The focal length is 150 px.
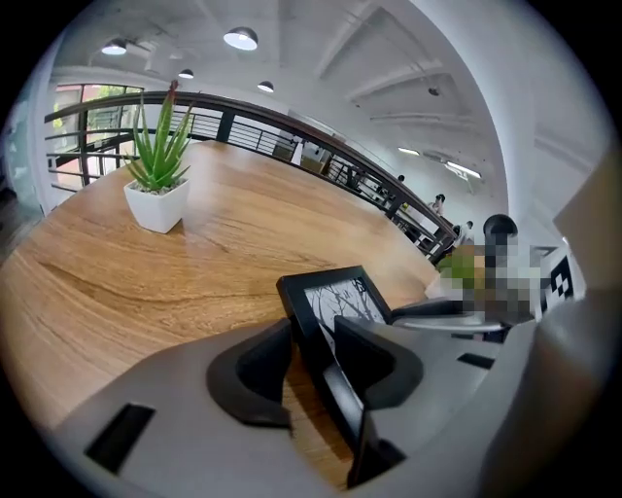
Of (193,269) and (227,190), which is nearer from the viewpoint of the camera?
(193,269)

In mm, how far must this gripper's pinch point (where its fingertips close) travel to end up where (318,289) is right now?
20

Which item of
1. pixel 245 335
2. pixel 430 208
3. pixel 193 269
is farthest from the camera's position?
pixel 430 208

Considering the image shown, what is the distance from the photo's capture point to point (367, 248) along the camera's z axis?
0.994 feet

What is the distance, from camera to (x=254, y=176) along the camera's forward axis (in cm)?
33.6

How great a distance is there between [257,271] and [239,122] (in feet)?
20.363

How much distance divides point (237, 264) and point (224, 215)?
8.6 cm

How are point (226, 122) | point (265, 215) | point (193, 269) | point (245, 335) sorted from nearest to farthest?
point (245, 335) < point (193, 269) < point (265, 215) < point (226, 122)

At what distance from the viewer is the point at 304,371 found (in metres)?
0.077

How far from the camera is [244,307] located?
0.345 feet

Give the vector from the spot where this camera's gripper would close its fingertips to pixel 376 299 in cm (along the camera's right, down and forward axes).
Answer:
(5.9, 0.1, 2.9)

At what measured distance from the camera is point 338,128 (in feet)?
14.799

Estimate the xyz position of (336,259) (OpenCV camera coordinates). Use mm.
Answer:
(38, 19, 216)

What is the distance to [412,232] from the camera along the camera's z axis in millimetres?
2171

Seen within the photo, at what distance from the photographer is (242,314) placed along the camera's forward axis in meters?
0.100

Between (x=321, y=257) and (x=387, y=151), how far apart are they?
22.692 feet

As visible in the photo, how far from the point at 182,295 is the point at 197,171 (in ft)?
0.908

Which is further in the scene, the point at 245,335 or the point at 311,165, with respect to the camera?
the point at 311,165

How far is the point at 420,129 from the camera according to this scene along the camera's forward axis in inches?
126.67

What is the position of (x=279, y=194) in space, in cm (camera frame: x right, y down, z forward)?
(-7.2, -11.9, 31.5)

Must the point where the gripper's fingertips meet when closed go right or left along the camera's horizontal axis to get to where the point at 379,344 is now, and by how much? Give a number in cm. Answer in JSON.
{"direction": "right", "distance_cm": 2.4}

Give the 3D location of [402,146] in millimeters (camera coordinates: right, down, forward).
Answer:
(3720, -4093, 4689)

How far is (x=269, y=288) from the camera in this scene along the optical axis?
0.130 meters

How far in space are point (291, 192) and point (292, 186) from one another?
59mm

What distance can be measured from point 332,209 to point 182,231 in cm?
34.9

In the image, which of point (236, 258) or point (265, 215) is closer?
point (236, 258)

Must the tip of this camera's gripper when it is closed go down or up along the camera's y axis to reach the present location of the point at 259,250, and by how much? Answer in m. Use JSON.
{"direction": "up", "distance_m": 0.049}
